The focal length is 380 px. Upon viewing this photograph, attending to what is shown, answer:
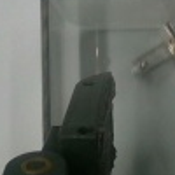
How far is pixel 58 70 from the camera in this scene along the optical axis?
145 millimetres

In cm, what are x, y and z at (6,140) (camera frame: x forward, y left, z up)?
(15.0, 3.1, -2.1)

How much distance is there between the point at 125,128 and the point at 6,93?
4.8cm

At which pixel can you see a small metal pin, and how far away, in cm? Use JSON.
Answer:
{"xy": [163, 51], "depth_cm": 14.5}

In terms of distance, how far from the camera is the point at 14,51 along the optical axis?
153 millimetres

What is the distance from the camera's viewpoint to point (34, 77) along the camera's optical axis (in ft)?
0.50

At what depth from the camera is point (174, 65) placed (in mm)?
145

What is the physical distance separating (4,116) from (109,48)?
0.159 ft

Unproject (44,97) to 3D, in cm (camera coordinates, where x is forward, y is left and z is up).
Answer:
(8.6, 0.9, -0.2)

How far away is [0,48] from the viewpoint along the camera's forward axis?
0.503 ft

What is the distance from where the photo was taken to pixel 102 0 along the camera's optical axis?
0.365ft

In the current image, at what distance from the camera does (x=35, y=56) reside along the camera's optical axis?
0.498 feet

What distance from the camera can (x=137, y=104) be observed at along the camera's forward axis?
14.5 cm

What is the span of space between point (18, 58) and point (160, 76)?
0.06 metres
